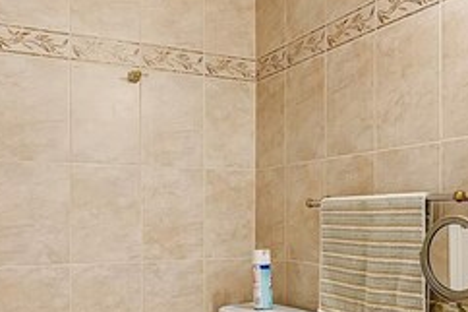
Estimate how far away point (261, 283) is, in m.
2.127
